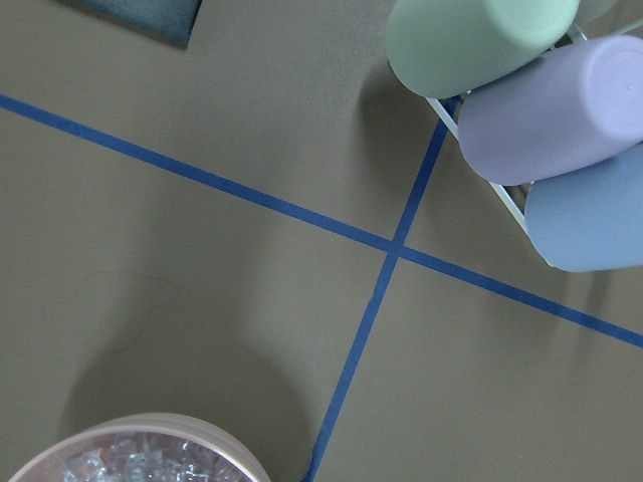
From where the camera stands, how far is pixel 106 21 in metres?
0.36

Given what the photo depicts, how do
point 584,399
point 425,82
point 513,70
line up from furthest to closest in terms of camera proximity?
1. point 584,399
2. point 425,82
3. point 513,70

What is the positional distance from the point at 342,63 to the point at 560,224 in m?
0.20

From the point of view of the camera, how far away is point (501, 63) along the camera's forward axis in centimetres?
24.4

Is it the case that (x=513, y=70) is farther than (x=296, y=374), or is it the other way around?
(x=296, y=374)

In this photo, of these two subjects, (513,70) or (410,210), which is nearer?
(513,70)

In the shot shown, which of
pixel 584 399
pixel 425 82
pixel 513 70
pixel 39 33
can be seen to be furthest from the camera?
pixel 584 399

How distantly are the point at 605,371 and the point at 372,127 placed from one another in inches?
11.10

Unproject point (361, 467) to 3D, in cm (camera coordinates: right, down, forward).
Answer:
(3.2, 18.8, 38.2)

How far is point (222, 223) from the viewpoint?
1.220 ft

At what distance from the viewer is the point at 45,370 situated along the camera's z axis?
14.52 inches

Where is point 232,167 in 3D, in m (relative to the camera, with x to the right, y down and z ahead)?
(-0.072, -0.058, 0.371)

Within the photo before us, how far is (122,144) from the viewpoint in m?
0.37

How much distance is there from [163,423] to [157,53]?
0.904 feet

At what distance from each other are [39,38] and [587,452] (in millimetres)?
559

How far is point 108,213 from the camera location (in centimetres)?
36.8

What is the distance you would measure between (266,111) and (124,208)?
0.448 ft

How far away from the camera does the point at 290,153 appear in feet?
1.22

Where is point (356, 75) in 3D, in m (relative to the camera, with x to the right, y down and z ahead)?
(0.027, -0.132, 0.374)

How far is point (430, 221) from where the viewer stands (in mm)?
379

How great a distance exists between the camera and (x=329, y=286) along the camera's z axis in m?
0.38

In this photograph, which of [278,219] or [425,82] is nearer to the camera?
[425,82]

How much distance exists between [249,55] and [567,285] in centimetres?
32.0
